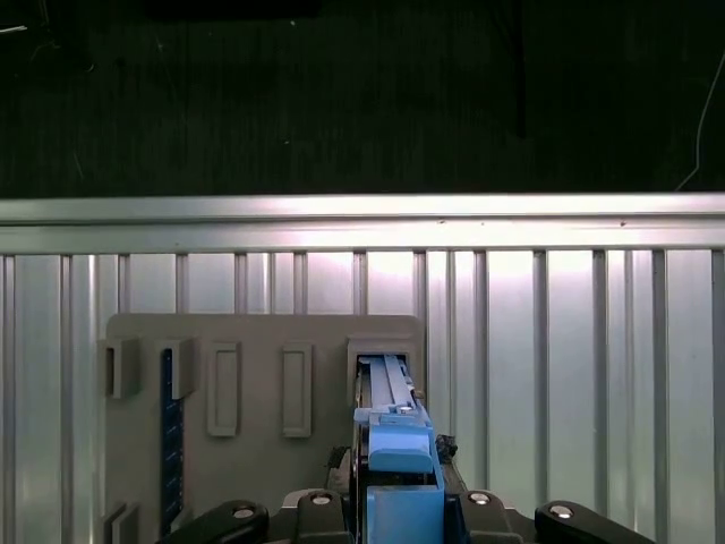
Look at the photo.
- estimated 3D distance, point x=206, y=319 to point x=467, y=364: 17.3 cm
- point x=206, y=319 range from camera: 28.9 cm
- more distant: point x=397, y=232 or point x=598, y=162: point x=598, y=162
